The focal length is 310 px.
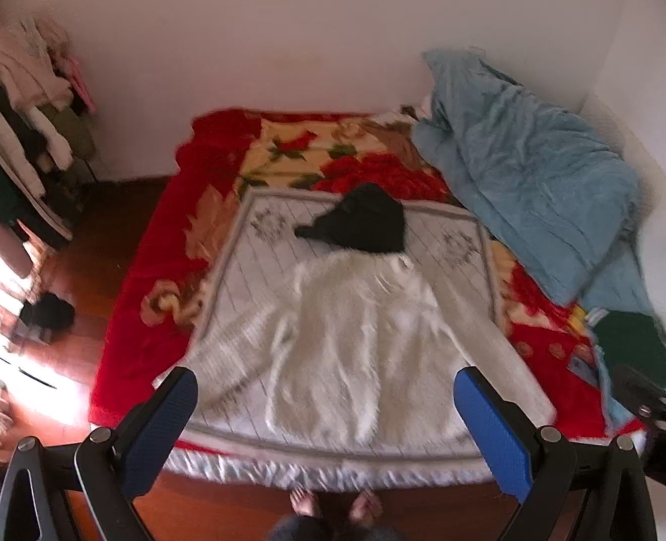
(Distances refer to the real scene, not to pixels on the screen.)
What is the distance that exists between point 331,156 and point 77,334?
1.603 meters

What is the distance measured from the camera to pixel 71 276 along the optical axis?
1.421m

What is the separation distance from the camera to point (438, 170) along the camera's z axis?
113.4cm

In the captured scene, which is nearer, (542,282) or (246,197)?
(542,282)

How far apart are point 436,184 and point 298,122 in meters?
0.704

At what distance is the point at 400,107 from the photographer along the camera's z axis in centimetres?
129.7

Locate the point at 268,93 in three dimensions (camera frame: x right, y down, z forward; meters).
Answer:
(-0.305, -0.861, 1.300)

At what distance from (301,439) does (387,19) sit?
149.8 centimetres

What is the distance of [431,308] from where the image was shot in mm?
804

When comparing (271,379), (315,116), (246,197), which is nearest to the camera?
(271,379)

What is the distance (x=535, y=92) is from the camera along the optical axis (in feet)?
3.568

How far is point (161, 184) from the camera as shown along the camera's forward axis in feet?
5.887

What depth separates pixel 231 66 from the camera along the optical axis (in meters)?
1.162

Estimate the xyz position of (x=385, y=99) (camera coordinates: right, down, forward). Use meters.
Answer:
(0.257, -0.817, 1.298)

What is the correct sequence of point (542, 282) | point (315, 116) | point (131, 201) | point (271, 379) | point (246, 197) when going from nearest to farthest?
point (271, 379)
point (542, 282)
point (246, 197)
point (315, 116)
point (131, 201)

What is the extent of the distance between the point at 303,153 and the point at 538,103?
3.091ft

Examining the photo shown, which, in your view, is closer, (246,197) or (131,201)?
(246,197)

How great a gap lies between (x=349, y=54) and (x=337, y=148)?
461mm

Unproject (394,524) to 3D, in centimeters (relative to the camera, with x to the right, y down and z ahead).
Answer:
(23.9, 92.8, 83.4)

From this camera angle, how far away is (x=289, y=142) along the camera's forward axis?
1243mm

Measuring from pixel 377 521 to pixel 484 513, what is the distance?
1.442ft

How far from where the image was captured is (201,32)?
0.995 metres

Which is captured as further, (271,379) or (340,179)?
(340,179)
